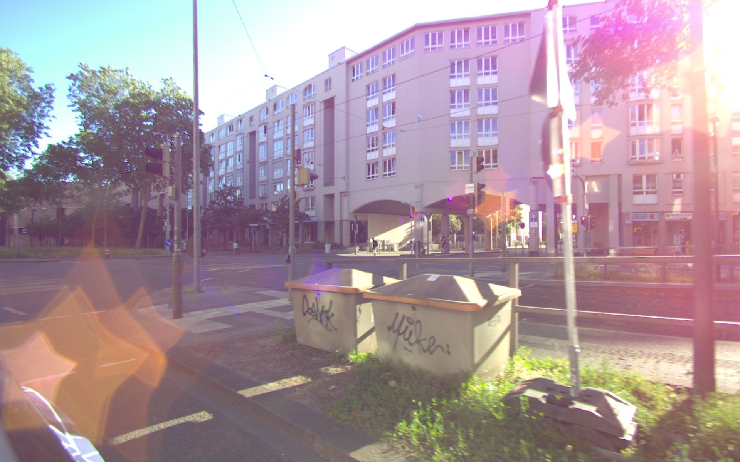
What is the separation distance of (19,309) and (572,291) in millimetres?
13299

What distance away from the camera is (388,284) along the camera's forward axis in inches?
483

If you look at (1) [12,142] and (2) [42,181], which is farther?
(2) [42,181]

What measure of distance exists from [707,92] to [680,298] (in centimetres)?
827

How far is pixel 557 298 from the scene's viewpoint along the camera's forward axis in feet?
30.0

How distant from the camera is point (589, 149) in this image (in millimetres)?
31664

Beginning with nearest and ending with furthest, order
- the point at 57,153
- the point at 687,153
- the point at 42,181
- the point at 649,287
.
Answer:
the point at 649,287 < the point at 687,153 < the point at 57,153 < the point at 42,181

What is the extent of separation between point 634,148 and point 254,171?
4767 cm

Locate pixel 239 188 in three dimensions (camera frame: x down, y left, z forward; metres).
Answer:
(-6.24, 19.28, 59.47)

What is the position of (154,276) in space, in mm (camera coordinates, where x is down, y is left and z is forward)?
(1841, 8481, 15543)

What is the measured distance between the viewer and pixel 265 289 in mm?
10934

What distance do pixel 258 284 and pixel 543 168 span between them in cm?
2789

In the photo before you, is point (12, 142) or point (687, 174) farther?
point (12, 142)

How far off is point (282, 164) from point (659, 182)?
4023 cm

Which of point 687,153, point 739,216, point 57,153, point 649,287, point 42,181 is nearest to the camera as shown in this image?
point 649,287

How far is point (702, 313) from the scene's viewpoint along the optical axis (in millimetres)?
7142

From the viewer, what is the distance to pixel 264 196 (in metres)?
54.0

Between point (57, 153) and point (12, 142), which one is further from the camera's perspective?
point (57, 153)

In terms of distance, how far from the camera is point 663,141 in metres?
30.5

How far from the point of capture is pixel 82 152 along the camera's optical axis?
47.8m

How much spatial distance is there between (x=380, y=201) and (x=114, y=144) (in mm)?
26560

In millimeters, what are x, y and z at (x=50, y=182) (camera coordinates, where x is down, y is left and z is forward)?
(-6623, 45317, 55559)

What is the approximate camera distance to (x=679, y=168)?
30262 mm
